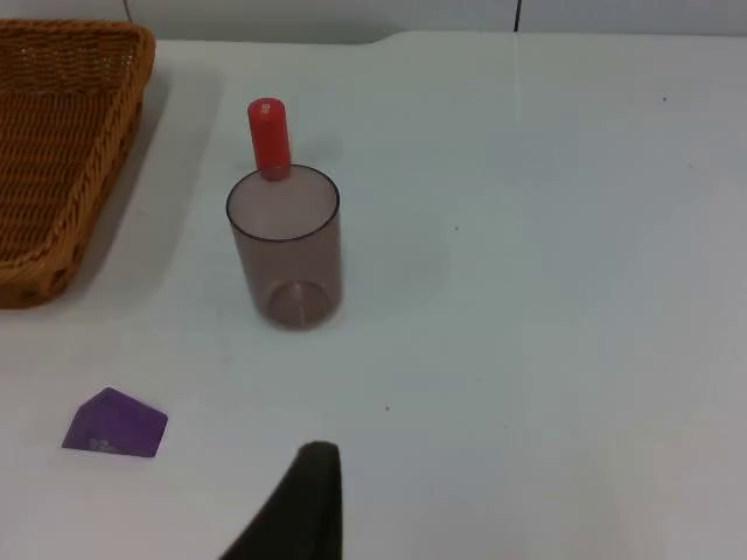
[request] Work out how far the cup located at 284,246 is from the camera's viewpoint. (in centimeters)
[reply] 41.7 centimeters.
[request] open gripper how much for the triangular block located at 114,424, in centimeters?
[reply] 5.9 centimeters.
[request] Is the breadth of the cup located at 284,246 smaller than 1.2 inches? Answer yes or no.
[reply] No.
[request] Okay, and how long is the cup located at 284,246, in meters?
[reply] 0.101 meters.
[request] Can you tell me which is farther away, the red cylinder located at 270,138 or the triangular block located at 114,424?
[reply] The red cylinder.
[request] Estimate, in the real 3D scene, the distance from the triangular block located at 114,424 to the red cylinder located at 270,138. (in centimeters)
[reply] 24.8 centimeters.
